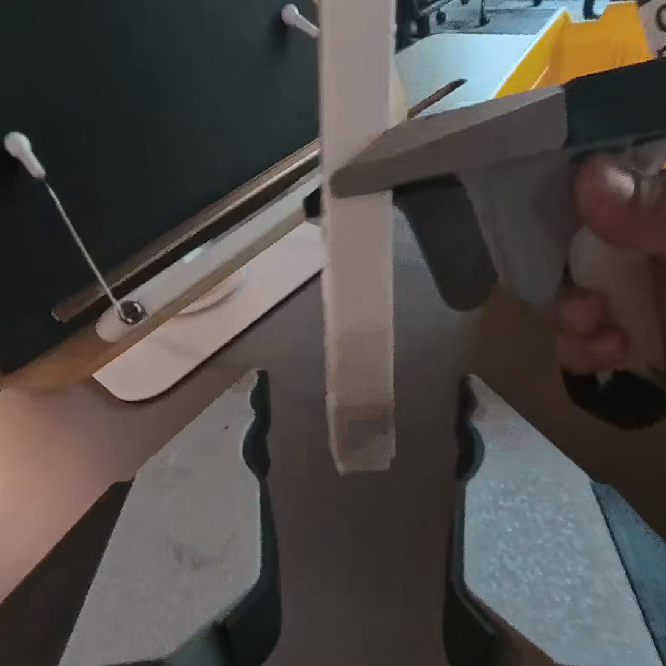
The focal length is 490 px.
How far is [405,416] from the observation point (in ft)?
0.931

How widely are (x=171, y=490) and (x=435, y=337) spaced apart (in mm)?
262

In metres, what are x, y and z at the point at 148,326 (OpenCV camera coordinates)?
(-0.098, 0.001, 0.275)

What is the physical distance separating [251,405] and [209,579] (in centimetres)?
5.0

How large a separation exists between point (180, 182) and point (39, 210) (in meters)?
0.072

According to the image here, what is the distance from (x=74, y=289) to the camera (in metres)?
0.265

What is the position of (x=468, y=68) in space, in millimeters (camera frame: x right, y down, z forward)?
(178, -325, 695)

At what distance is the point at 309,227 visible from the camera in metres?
0.474

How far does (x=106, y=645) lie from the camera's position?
0.197ft

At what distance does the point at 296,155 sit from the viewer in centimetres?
33.6

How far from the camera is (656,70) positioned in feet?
0.449

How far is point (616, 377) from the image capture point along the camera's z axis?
0.606 feet

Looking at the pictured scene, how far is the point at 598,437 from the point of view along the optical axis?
243 mm

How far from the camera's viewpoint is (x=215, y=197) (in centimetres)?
30.8

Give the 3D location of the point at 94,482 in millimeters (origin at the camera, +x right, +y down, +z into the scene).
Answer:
(-148, 97, 304)
